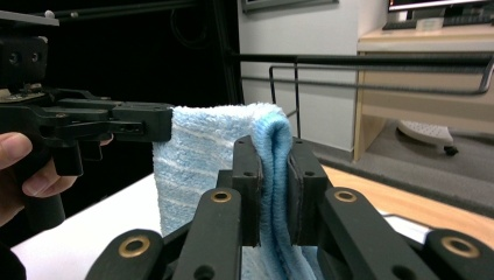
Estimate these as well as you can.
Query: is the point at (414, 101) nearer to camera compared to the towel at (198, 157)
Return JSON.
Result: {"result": false}
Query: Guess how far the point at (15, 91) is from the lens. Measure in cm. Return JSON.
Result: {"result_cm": 18.4}
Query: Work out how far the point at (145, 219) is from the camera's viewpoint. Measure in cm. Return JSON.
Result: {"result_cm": 47.7}
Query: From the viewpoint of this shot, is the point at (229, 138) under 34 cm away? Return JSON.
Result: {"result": true}
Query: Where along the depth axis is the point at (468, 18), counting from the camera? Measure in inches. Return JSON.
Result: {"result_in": 47.4}
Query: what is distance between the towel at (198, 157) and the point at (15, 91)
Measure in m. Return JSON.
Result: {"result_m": 0.145}
